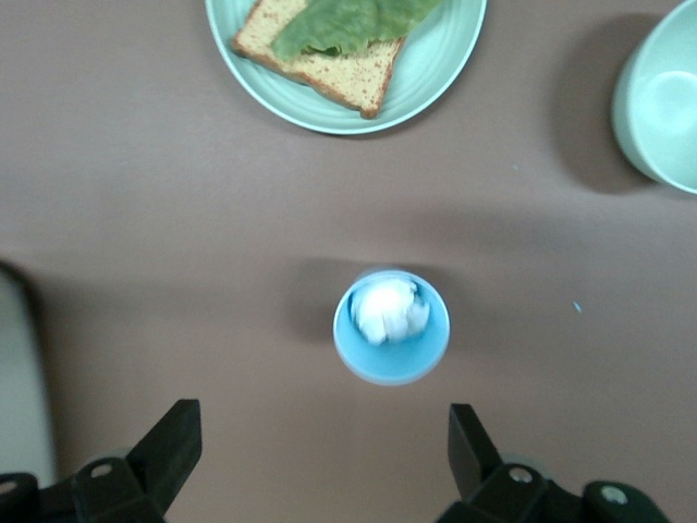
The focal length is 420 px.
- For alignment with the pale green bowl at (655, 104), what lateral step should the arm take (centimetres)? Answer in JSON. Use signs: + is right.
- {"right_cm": 24.2}
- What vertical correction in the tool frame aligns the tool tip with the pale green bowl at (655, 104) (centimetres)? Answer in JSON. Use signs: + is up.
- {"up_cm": 17.2}
